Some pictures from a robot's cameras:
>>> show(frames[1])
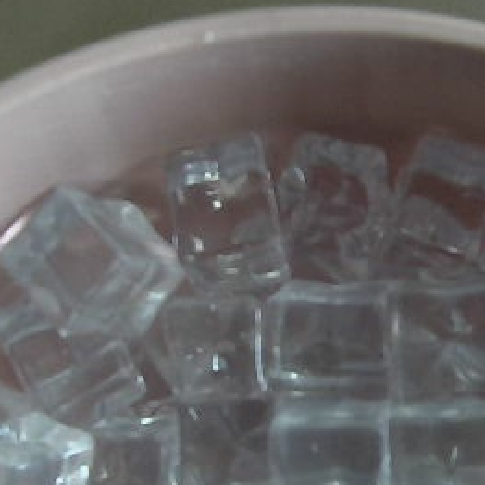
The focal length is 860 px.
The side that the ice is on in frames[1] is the left.
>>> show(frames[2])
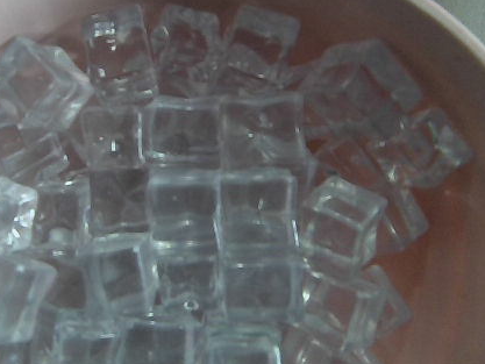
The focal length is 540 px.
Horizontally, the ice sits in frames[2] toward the left.
